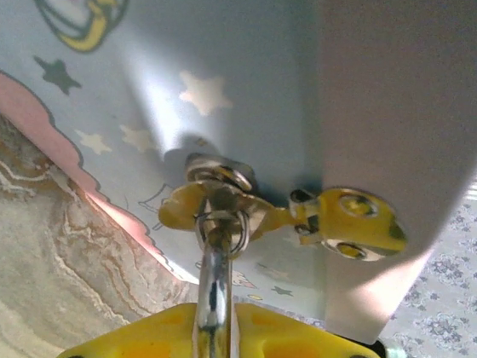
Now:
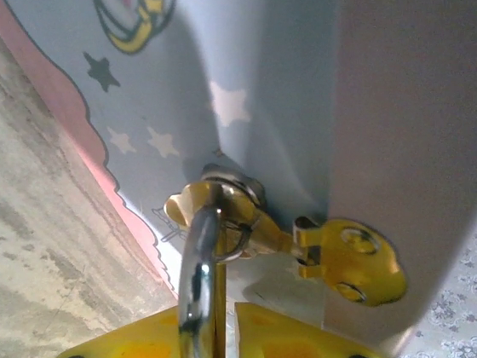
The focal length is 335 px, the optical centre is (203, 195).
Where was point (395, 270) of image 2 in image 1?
moved
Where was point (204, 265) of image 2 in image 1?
moved
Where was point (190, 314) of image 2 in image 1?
moved
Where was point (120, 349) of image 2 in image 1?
on the gripper
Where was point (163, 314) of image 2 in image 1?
on the gripper
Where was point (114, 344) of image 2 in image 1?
on the gripper
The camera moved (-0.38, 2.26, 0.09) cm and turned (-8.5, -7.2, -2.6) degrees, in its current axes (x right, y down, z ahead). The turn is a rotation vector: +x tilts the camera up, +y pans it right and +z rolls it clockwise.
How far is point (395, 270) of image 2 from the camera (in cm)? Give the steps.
Match in image 1: it moved, so can't triangulate
Estimated depth ~ 5.2 cm
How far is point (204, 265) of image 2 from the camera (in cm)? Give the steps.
Match in image 1: it moved, so can't triangulate
Estimated depth ~ 5.6 cm
